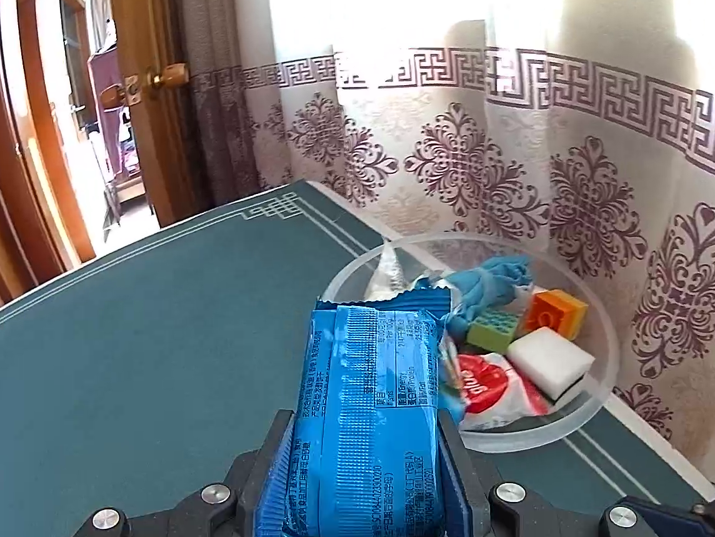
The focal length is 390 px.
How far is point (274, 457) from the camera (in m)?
0.093
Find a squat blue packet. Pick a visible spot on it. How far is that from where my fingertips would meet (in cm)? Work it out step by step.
Where the fingertips would meet: at (366, 420), depth ≈ 13.1 cm
Squat blue packet: at (362, 476), depth ≈ 9.8 cm
Forward = object depth - fingertip depth = 9.8 - 13.1 = -3.3 cm
Right of the fingertips ≈ -0.1 cm
Down from the fingertips ≈ 0.8 cm
Distance = sqrt(forward^2 + right^2 + down^2) = sqrt((-3.3)^2 + (-0.1)^2 + 0.8^2) = 3.4 cm
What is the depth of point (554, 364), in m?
0.234
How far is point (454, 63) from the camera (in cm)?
36.4
